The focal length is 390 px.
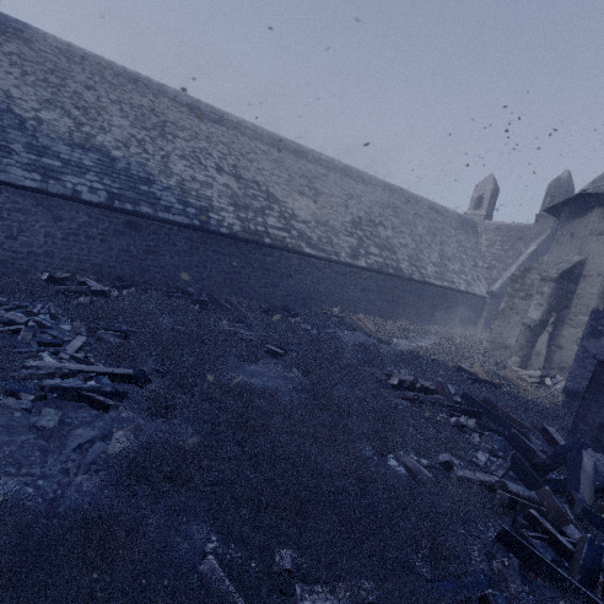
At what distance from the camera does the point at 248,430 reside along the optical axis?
5413mm

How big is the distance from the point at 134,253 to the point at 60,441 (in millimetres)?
10032

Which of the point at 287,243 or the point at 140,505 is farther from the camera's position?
the point at 287,243

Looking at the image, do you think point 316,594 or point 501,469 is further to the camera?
point 501,469

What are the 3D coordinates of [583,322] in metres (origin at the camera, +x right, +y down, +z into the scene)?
(10.01, 0.71, 15.09)

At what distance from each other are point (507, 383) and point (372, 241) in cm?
1155

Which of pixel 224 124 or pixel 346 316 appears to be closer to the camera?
pixel 346 316

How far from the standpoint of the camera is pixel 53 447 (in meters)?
4.17

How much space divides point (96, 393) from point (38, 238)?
338 inches

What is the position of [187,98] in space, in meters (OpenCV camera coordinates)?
(-5.75, -10.09, 18.93)

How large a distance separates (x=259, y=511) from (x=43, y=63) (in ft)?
58.7

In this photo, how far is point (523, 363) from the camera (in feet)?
50.7

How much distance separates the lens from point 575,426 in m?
8.37

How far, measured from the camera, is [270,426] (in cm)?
524

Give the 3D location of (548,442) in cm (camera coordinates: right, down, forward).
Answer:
(454, 261, 780)

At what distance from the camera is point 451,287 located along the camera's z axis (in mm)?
24576

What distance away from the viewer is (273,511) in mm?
3809

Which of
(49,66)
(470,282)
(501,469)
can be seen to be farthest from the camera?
(470,282)

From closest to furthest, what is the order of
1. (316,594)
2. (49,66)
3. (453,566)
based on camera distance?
1. (316,594)
2. (453,566)
3. (49,66)

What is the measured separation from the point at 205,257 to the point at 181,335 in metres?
6.81

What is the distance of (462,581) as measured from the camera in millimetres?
3893

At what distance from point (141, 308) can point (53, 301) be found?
86.1 inches

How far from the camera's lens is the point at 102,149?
1340 centimetres
